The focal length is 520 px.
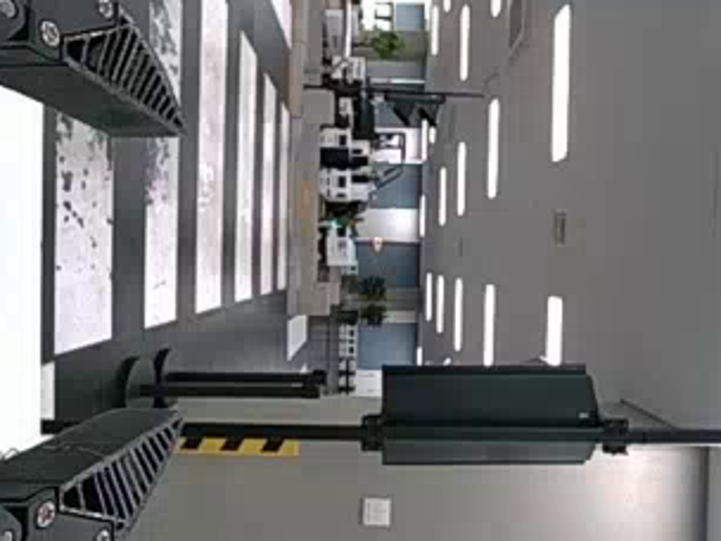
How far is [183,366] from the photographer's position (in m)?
3.12

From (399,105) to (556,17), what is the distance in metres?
2.76

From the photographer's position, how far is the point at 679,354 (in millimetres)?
2600

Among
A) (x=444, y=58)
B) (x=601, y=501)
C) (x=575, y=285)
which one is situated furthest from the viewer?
(x=444, y=58)

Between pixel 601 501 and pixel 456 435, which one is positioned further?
pixel 601 501

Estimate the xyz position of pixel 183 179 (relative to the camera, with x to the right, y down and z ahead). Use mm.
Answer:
(-1040, -538, 3036)

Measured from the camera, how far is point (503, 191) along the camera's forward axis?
247.77 inches

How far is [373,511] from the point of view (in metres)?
2.38

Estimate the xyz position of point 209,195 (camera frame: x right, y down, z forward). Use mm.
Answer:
(-1031, -512, 3534)

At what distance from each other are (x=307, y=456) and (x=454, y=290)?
753.1 centimetres

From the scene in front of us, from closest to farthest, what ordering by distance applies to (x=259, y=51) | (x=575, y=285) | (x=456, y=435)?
(x=456, y=435) < (x=575, y=285) < (x=259, y=51)

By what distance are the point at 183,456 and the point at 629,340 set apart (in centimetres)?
262.7

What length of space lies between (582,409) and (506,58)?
563.8 cm

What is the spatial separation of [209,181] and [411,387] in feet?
7.87

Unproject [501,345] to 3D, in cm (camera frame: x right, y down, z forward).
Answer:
(170.2, 90.4, 616.0)

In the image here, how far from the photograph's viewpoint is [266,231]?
5477 millimetres

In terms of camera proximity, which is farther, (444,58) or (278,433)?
(444,58)

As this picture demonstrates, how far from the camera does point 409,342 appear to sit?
1271.2 cm

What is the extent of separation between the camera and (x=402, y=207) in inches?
497.77

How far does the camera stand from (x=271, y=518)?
7.827ft

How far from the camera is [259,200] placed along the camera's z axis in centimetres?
506.9

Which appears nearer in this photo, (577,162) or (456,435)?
(456,435)

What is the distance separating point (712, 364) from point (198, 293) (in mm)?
2872
